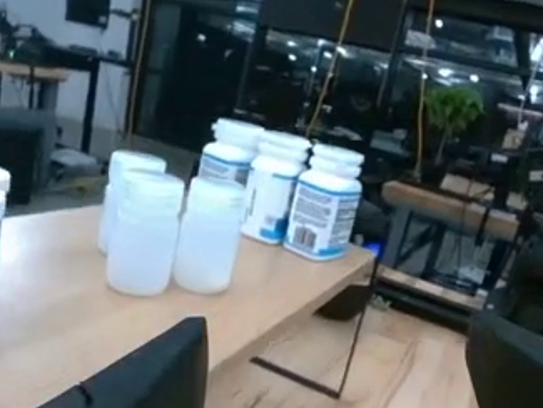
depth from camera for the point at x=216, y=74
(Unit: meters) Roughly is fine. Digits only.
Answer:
4.42
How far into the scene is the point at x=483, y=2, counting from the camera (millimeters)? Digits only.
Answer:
4247
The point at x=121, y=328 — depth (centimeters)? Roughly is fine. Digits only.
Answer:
24
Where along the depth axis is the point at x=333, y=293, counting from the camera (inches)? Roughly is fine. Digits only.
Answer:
15
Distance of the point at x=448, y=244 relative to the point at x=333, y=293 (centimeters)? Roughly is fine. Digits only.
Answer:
310
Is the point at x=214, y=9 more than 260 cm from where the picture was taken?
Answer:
Yes.
